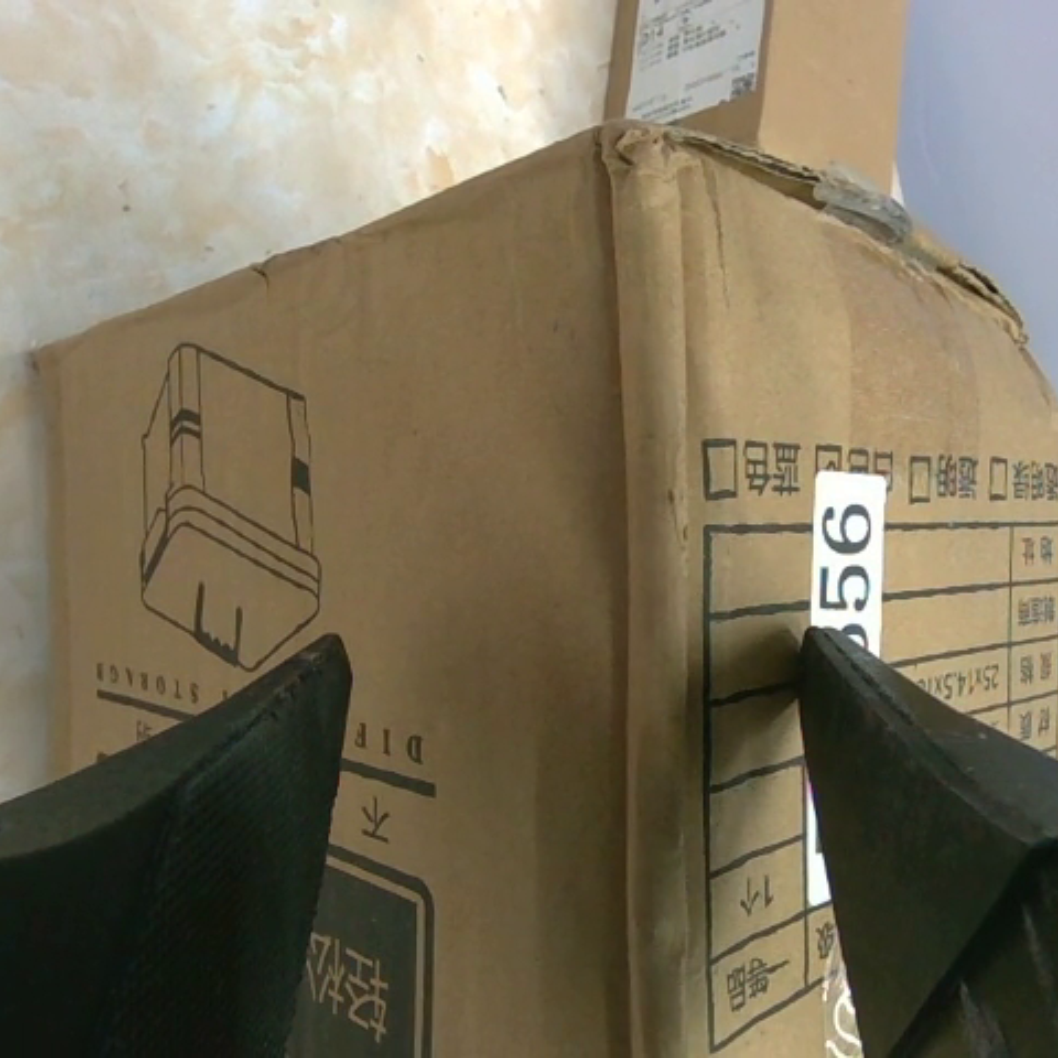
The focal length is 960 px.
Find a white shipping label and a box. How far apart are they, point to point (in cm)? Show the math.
White shipping label: at (682, 49), depth ≈ 43.8 cm
Box: at (765, 71), depth ≈ 40.2 cm
Gap across the image ≈ 4.2 cm
Depth gap = 43.8 - 40.2 = 3.6 cm
Total distance = sqrt(gap across the image^2 + depth gap^2) = sqrt(4.2^2 + 3.6^2) = 5.5 cm
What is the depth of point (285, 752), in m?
0.11
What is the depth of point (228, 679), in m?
0.20
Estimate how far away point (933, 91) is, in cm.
70.6
